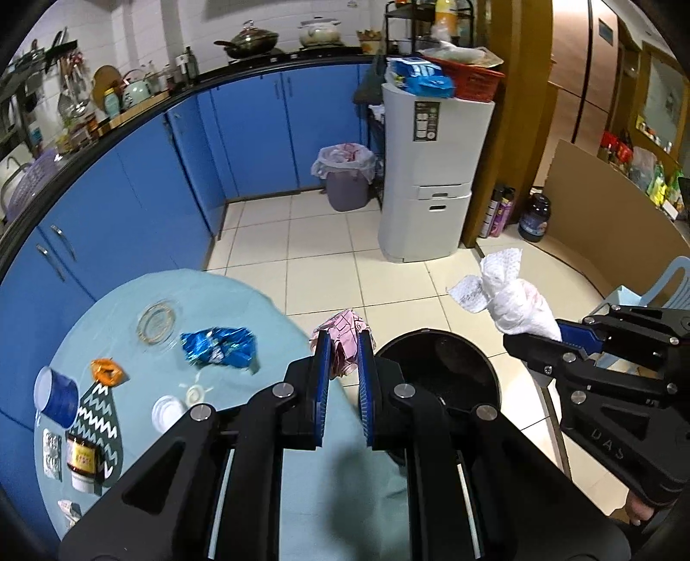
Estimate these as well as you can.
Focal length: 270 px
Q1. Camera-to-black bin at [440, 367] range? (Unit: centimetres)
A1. Measured from the camera, the black bin at [440, 367] is 47.8 centimeters away.

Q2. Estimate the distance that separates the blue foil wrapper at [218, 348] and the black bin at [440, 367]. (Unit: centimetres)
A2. The estimated distance from the black bin at [440, 367] to the blue foil wrapper at [218, 348] is 41.2 centimeters.

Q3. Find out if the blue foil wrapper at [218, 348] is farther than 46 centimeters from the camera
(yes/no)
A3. No.

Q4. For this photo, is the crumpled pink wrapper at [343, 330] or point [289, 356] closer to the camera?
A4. The nearer to the camera, of the crumpled pink wrapper at [343, 330] and point [289, 356], is the crumpled pink wrapper at [343, 330].

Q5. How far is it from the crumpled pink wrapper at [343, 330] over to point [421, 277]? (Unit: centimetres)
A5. The distance of the crumpled pink wrapper at [343, 330] from point [421, 277] is about 99.6 centimeters.

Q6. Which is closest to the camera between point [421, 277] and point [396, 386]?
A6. Between point [421, 277] and point [396, 386], the one that comes first in depth is point [396, 386].

